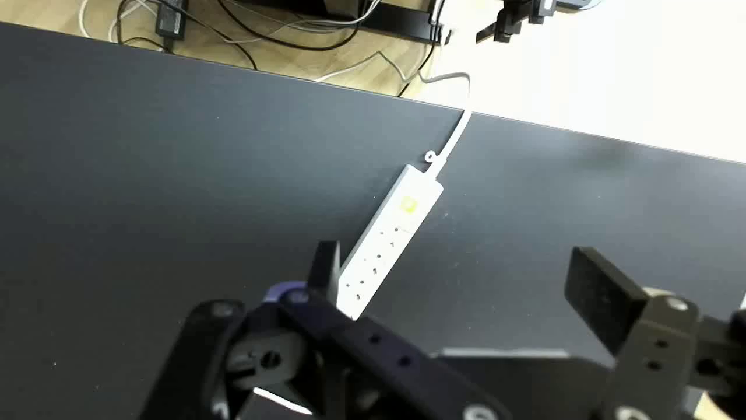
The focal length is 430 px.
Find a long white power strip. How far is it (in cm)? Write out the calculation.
Position in the image: (412, 196)
Opposite edges: (365, 230), (401, 253)
Apparent size = √((401 − 365)² + (253 − 230)²) = 43 px
Actual size ≈ 5.5 cm
Depth = focal length × actual size ÷ apparent size = 430 × 5.5 ÷ 43 = 55.0 cm
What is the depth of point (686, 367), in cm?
8.5
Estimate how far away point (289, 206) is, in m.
0.55
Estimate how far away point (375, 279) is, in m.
0.56
